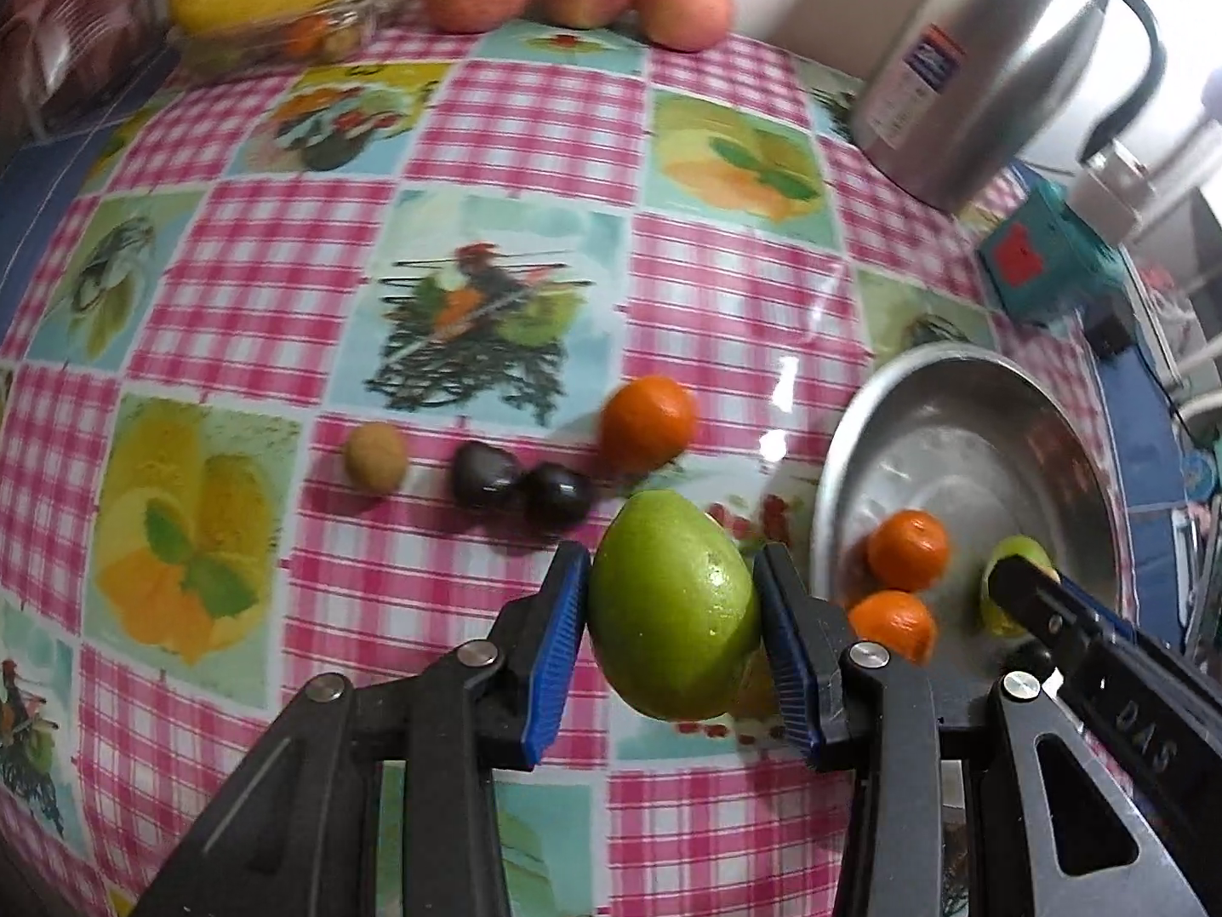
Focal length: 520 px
A gripper closing on the green fruit needs an opening of about 1.4 in.
The green fruit appears at a camera distance of 3.9 in.
